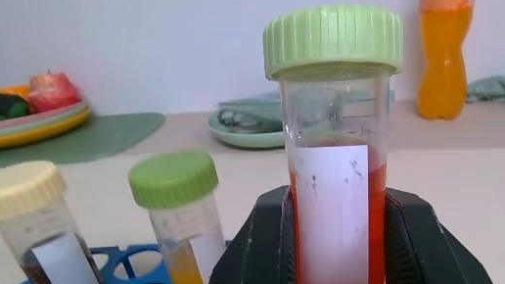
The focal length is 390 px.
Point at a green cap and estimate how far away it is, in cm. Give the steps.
Pixel: (167, 180)
Opposite edges: (132, 190), (214, 169)
Span in the image = √((214 - 132)² + (190 - 169)²) = 85 px
Real span ≈ 3.4 cm
Distance = focal length × real span / span in the image = 390 × 3.4 / 85 = 15.6 cm
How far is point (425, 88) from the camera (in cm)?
50.3
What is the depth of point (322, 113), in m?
0.086
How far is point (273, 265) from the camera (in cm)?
7.0
